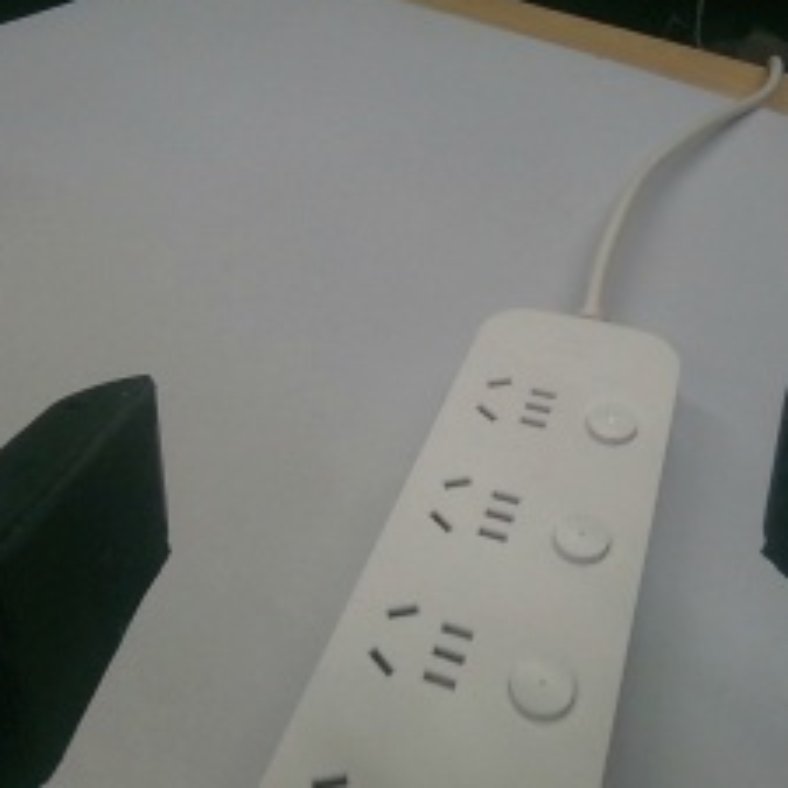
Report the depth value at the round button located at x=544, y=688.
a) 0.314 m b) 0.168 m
b)
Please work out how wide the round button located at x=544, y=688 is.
0.014 m
